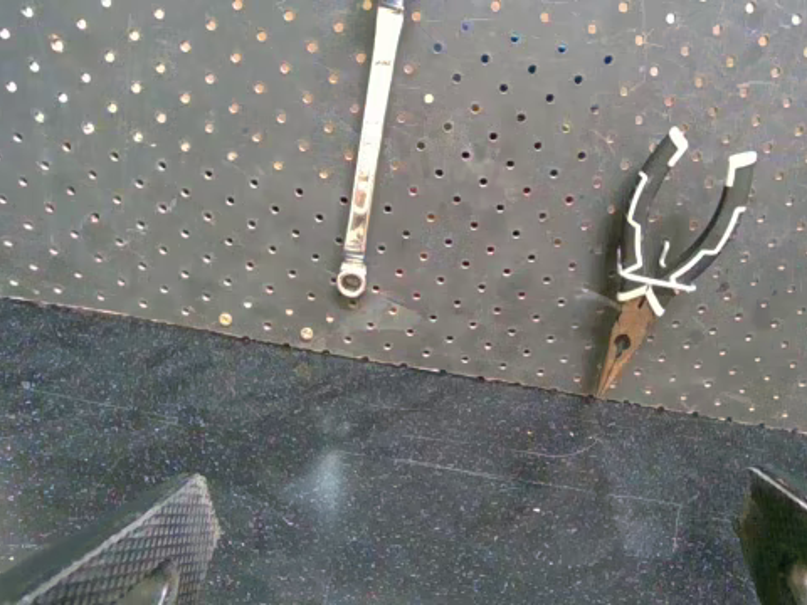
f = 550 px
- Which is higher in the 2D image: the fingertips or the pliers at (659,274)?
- The pliers at (659,274).
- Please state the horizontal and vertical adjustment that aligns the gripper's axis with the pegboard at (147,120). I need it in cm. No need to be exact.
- Left by 19 centimeters, up by 3 centimeters.
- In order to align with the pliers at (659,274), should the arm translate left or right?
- Right.
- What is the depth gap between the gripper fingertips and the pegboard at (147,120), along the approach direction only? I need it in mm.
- About 229 millimeters.
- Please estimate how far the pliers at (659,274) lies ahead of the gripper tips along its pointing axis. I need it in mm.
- About 246 millimeters.
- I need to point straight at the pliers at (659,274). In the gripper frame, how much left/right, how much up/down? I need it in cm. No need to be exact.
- Right by 11 centimeters, down by 6 centimeters.
